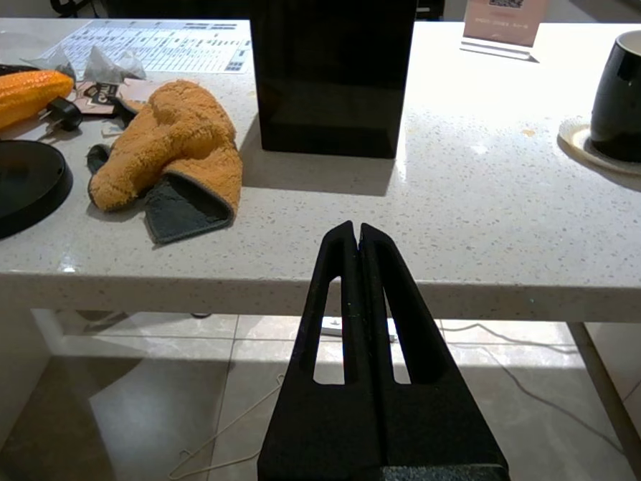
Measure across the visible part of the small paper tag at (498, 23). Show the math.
Actual span ≈ 10.3 cm
Edge pixels: (464, 23), (540, 23)
Apparent span = 540 − 464 = 76 px
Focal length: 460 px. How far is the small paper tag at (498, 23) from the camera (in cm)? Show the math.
Distance from the camera = focal length × actual span ÷ apparent span = 460 × 10.3 ÷ 76 = 62.3 cm
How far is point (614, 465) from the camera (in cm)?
110.7
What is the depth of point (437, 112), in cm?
52.8
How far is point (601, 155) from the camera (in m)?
0.454
